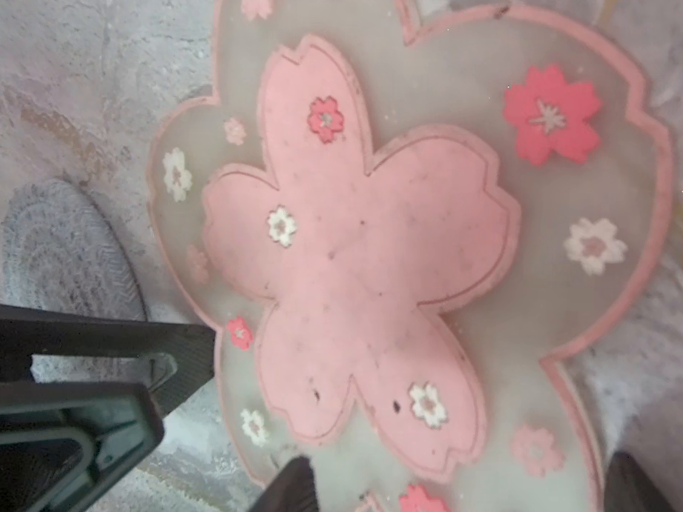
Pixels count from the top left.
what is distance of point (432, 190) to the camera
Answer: The depth is 0.103 meters.
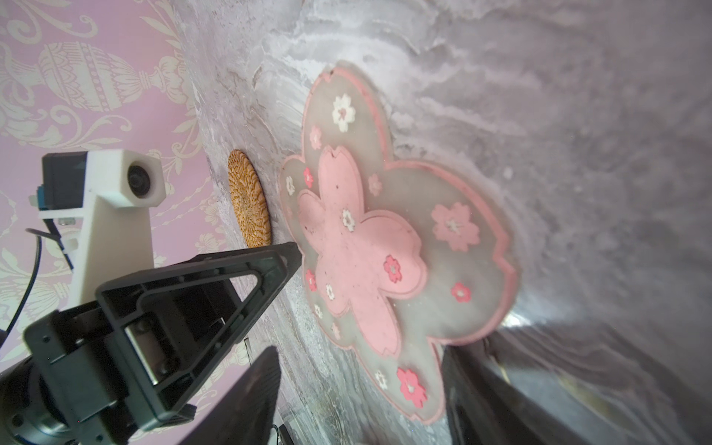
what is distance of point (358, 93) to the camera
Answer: The depth is 0.100 meters.
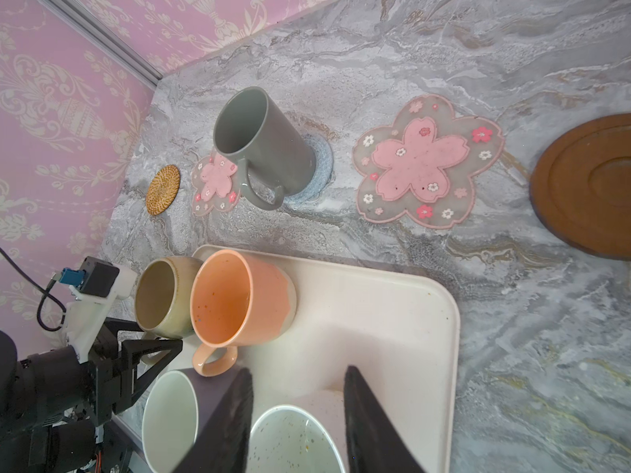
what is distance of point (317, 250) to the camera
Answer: The depth is 0.338 meters.
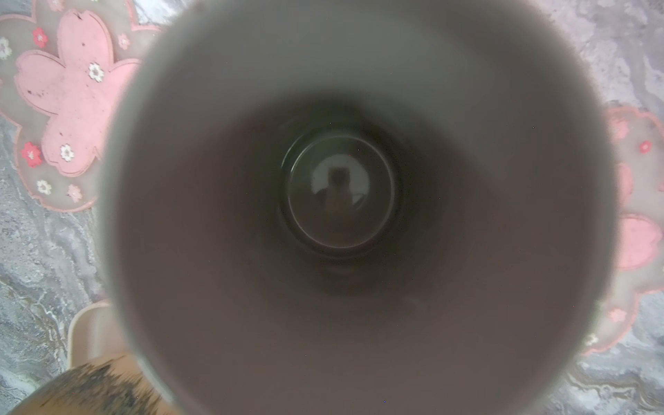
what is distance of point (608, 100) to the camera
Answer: The depth is 0.140 meters.
